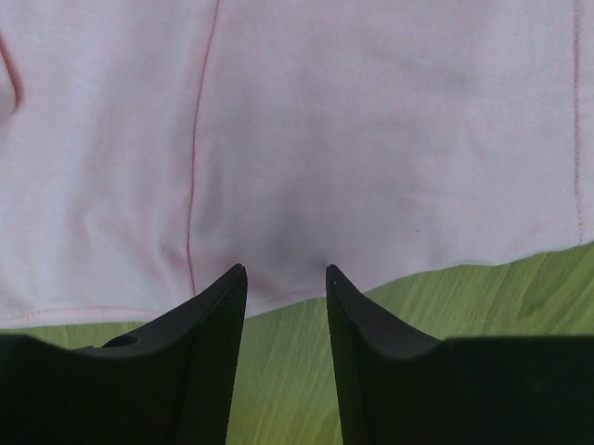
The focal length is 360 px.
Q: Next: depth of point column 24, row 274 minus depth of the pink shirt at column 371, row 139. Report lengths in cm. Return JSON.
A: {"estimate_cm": 3.3}
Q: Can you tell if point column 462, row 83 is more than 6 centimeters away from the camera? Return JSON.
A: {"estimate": true}
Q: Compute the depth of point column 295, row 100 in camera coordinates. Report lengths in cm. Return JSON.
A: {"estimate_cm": 13.1}
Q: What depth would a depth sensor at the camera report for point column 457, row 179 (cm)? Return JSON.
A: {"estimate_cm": 14.3}
